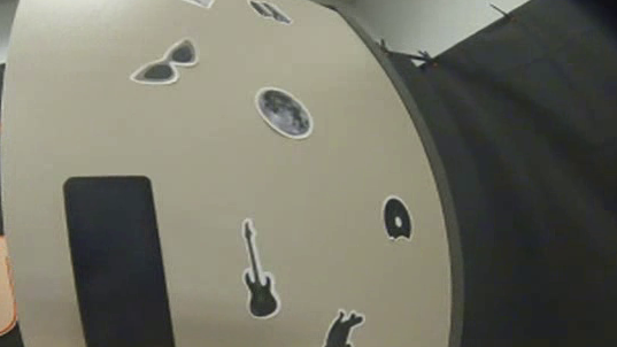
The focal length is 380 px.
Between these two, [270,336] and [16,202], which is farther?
[270,336]

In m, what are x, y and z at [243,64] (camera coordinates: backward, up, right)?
(-0.192, 0.067, -0.030)

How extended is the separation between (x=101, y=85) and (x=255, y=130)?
0.247ft

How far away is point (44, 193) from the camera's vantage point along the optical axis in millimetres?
102

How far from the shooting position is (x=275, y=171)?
6.90 inches

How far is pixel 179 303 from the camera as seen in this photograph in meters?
0.12

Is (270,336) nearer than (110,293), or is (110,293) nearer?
(110,293)

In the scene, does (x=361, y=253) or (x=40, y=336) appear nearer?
(x=40, y=336)

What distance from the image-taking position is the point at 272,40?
21.8 centimetres

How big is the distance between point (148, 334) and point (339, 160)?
14.5 centimetres

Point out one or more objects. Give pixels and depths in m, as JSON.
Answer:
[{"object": "door", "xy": [283, 203], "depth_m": 0.172}]

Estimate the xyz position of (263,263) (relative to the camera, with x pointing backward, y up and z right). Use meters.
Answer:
(-0.154, -0.044, -0.019)

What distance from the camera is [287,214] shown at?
171 millimetres

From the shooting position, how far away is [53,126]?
11.4 centimetres

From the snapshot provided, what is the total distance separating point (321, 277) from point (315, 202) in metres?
0.04

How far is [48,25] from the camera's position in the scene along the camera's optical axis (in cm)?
12.8

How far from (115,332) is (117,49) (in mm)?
138

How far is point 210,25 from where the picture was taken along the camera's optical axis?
19.2 cm
